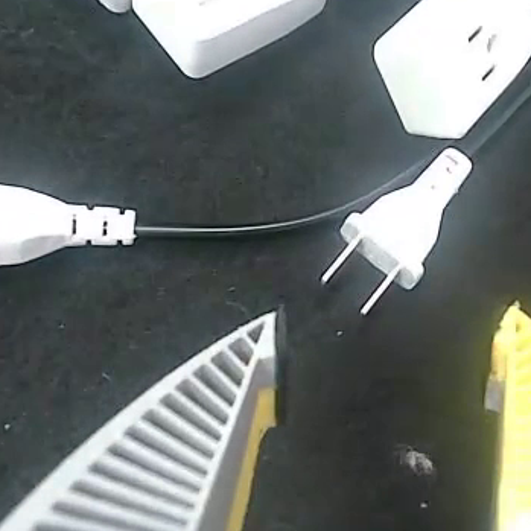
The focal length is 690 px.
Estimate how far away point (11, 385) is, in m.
0.161
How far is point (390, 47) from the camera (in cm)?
17.8
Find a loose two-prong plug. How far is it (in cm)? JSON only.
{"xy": [391, 238], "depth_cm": 17.3}
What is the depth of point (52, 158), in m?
0.179
